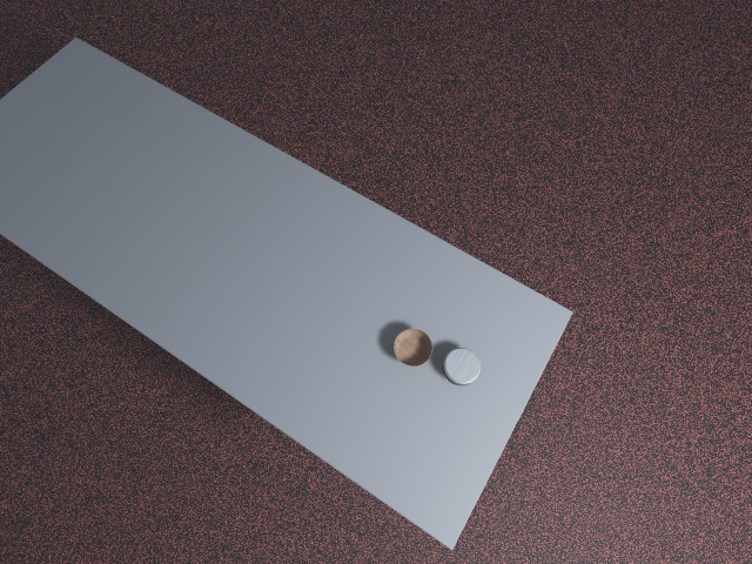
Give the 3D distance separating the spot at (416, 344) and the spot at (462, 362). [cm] 11.7 cm
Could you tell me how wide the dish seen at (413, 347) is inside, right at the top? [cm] 8.8 cm
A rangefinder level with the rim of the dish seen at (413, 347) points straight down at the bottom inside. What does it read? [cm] 2.9 cm
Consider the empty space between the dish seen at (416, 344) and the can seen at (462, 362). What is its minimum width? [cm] 3.2 cm
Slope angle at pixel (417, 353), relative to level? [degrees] 1 degree
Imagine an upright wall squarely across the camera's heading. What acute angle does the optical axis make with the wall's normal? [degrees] 67 degrees
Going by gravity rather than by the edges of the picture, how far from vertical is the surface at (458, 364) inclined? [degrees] 90 degrees
